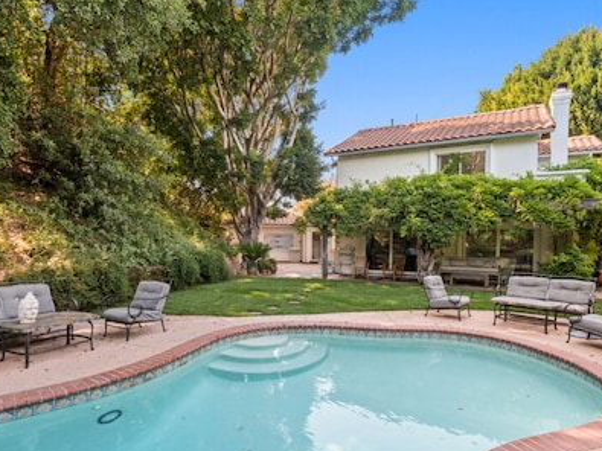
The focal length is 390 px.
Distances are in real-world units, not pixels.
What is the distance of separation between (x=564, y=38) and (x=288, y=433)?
3140cm

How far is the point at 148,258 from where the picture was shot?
10781 mm

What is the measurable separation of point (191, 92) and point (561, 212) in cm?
1412

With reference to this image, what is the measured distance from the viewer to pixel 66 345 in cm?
667

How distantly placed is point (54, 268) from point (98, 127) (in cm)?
485

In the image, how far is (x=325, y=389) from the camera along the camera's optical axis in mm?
5709

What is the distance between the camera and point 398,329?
7.97 m

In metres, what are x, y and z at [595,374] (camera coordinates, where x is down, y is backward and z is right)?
(2.09, -5.49, 4.13)

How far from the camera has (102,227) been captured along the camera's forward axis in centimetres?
1077

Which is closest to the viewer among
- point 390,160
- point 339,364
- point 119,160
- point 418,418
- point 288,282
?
point 418,418

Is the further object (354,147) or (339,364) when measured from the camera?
(354,147)

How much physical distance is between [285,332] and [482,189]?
29.5 feet

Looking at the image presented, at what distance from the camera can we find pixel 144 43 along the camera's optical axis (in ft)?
29.6

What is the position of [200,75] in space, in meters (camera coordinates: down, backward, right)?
(-5.70, -14.69, -3.84)

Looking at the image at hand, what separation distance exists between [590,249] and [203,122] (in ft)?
52.0

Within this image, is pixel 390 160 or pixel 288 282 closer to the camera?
pixel 288 282

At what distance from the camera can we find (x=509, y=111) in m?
17.1

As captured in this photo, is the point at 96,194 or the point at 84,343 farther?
the point at 96,194

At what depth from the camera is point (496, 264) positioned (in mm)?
14505

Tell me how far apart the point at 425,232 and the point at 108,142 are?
10.8 metres

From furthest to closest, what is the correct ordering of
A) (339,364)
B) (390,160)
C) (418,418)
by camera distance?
(390,160), (339,364), (418,418)

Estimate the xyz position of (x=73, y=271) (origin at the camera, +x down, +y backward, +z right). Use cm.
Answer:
(102, -838, -497)

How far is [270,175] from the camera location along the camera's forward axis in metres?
16.6
